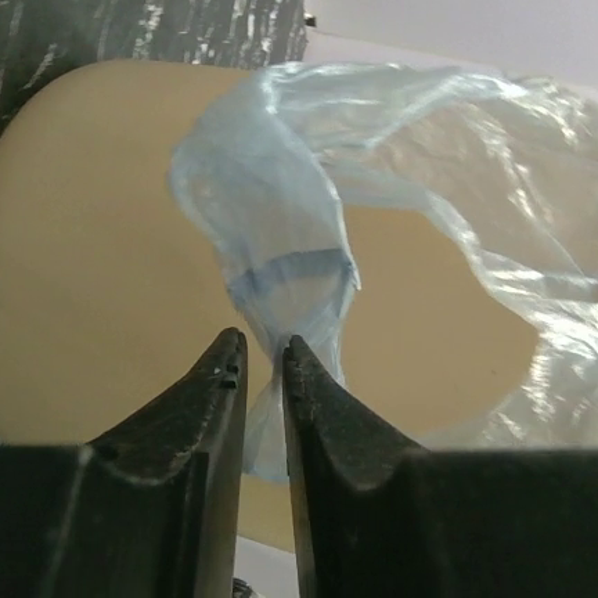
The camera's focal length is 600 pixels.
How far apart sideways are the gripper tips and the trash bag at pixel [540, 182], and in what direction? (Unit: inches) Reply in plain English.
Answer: The left/right gap between the gripper fingers and the trash bag at pixel [540, 182] measures 3.7 in to the right.
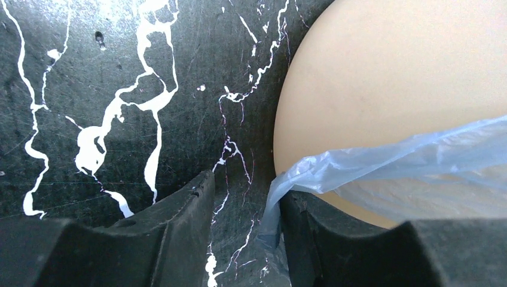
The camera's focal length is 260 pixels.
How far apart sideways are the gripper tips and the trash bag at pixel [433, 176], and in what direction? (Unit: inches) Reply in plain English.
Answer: The left/right gap between the gripper fingers and the trash bag at pixel [433, 176] measures 3.3 in to the right.
